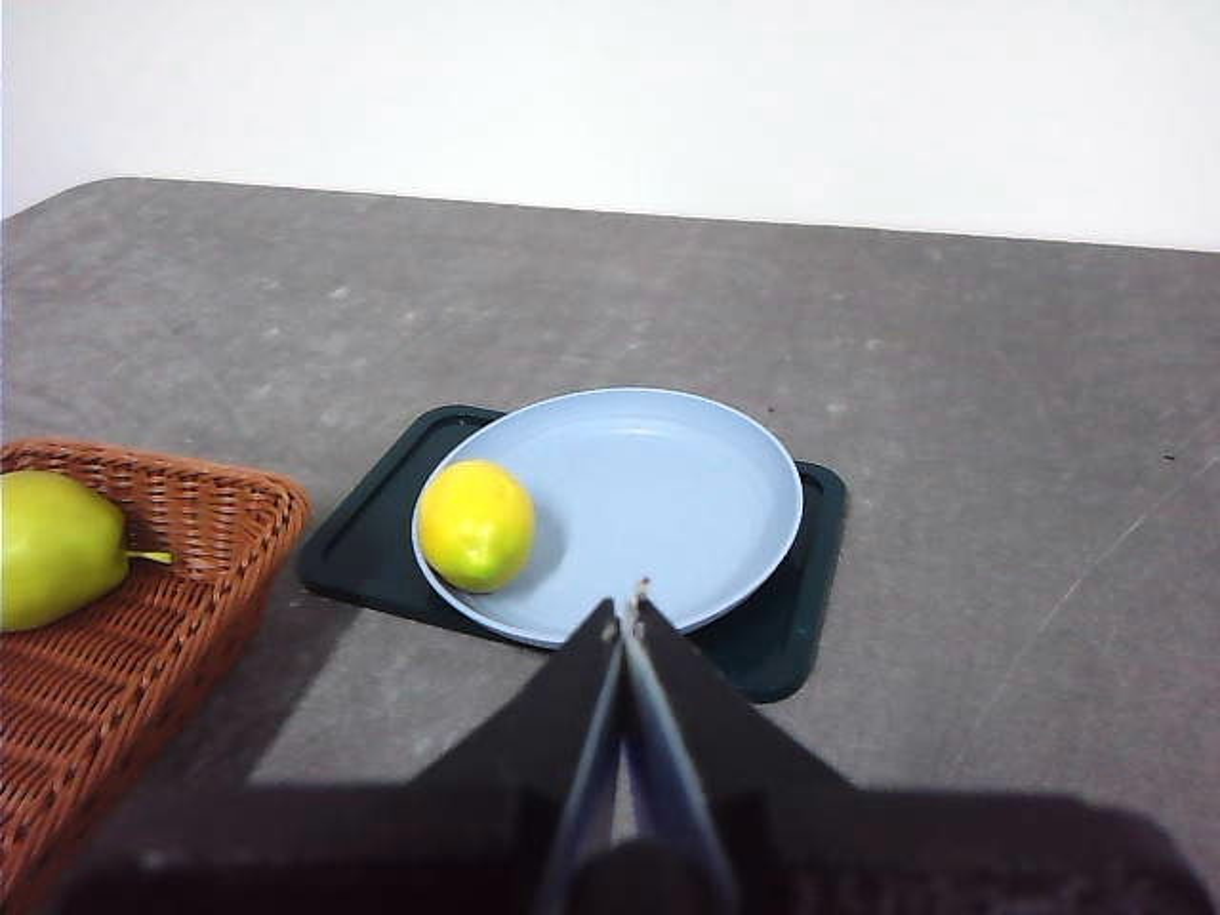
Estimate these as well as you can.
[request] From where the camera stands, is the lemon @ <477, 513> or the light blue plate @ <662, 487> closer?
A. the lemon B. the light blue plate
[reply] A
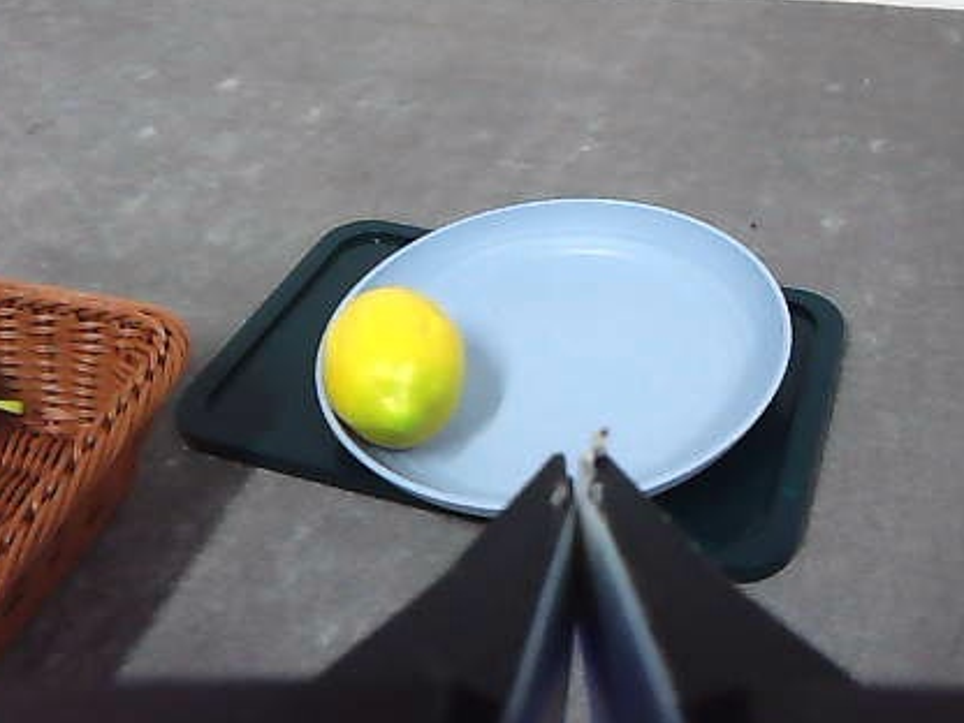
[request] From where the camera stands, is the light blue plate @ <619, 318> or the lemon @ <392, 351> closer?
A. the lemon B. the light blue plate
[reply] A
